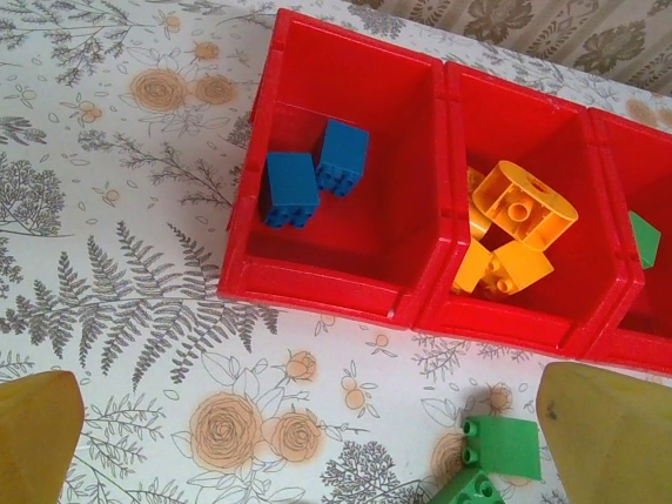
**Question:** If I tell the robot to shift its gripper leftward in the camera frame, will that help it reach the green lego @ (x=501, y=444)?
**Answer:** No.

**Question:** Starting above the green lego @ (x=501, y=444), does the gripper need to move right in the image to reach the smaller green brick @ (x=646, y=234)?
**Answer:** Yes.

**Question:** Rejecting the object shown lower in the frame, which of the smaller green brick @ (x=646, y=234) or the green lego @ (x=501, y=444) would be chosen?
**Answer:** The smaller green brick.

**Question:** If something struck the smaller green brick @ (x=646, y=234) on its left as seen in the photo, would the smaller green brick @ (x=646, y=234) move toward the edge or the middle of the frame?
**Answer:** The edge.

